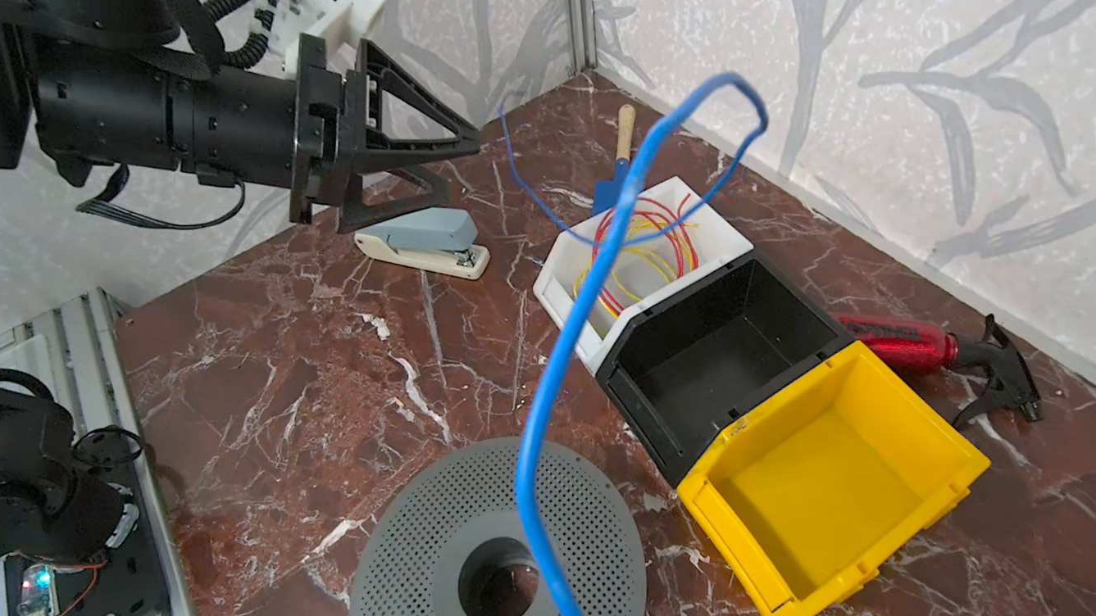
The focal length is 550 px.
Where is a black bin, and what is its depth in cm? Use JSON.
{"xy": [707, 353], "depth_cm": 54.1}
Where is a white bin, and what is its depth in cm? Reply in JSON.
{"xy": [718, 240], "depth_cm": 54.3}
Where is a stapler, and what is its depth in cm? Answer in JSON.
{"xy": [428, 240], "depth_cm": 59.9}
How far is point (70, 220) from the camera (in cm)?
61.4
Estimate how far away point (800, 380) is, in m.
0.428
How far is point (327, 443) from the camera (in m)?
0.520
